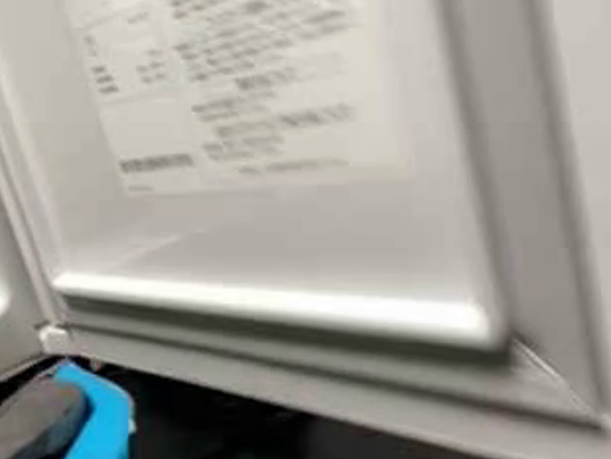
Question: farther from camera: point <219, 12> than point <588, 278>?
A: No
B: Yes
Answer: B

Question: Which is closer to the camera if you compare point <71, 140> and the incubator door at <349, 136>?
A: the incubator door at <349, 136>
B: point <71, 140>
Answer: A

Question: the depth at point <393, 349>?
A: 4.3 centimetres
B: 8.1 centimetres
C: 28.8 centimetres
D: 15.2 centimetres
Answer: C

Question: For this image, determine the depth of point <69, 199>.
A: 41.5 centimetres
B: 24.5 centimetres
Answer: A

Question: how much further is point <24, 38> than point <407, 262> from the cam
A: 2.3 centimetres
B: 11.1 centimetres
C: 6.6 centimetres
D: 3.9 centimetres
Answer: B

Question: Point <407, 262> and the incubator door at <349, 136>: distance?
A: 2.6 centimetres
B: 4.1 centimetres
Answer: B

